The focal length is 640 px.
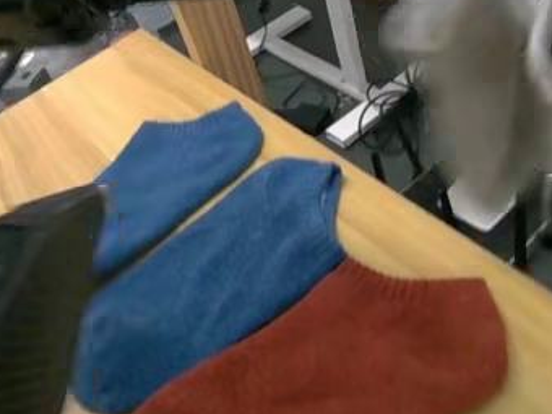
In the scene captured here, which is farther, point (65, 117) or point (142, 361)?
point (65, 117)

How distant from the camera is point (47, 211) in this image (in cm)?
8.9

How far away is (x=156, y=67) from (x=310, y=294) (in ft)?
0.949

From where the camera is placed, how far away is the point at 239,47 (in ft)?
1.774

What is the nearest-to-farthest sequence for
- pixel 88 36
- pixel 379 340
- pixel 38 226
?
1. pixel 38 226
2. pixel 88 36
3. pixel 379 340

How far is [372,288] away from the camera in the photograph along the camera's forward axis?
33.9 cm

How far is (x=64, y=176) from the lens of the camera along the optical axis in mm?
473

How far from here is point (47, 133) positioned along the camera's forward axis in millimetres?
519

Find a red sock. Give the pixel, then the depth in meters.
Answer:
(323, 396), 0.309 meters

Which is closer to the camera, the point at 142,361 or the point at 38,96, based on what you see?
the point at 142,361

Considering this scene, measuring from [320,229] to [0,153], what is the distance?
296 mm

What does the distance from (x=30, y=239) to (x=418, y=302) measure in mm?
273

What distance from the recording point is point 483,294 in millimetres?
324

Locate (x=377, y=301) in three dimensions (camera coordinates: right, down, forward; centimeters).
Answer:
(5.2, 4.8, 33.3)

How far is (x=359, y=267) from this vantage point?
348 millimetres

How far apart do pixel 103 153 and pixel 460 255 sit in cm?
27.5

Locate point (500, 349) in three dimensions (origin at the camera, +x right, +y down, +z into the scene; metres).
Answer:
(0.106, 0.067, 0.307)

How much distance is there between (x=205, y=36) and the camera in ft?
1.699
